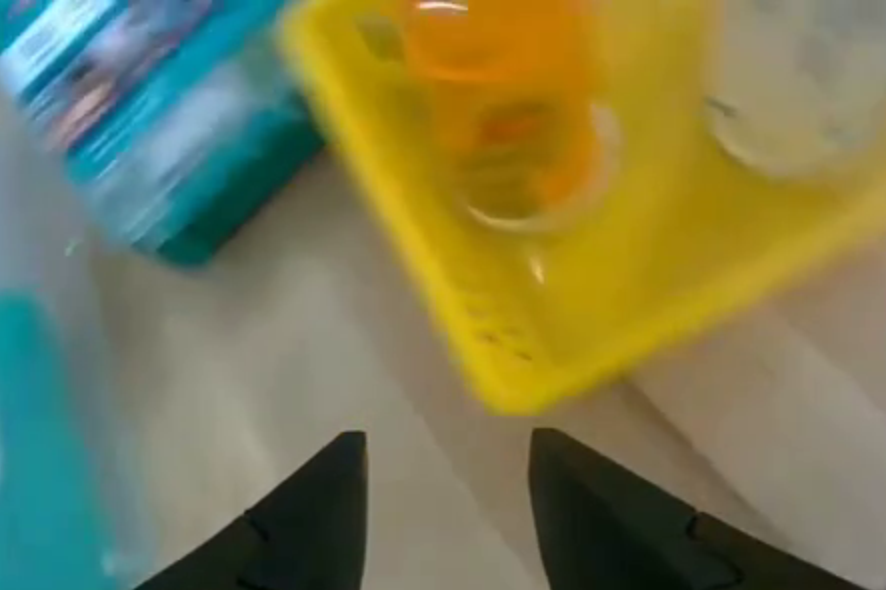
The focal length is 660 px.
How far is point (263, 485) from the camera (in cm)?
19.2
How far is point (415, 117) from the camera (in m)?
0.171
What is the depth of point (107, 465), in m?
0.200
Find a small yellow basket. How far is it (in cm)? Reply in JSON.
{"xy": [557, 307], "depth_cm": 17.5}
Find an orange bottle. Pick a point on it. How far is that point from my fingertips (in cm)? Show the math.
Where the fingertips would meet: at (462, 470), depth ≈ 10.9 cm
Orange bottle: at (499, 53), depth ≈ 16.0 cm
Forward = object depth - fingertip depth = 16.0 - 10.9 = 5.1 cm
Right of the fingertips ≈ 1.4 cm
Down from the fingertips ≈ -9.4 cm
Straight-line distance = √(forward² + right² + down²) = √(5.1² + 1.4² + (-9.4)²) = 10.8 cm
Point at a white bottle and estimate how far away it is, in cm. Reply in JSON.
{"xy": [815, 59], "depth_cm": 11.8}
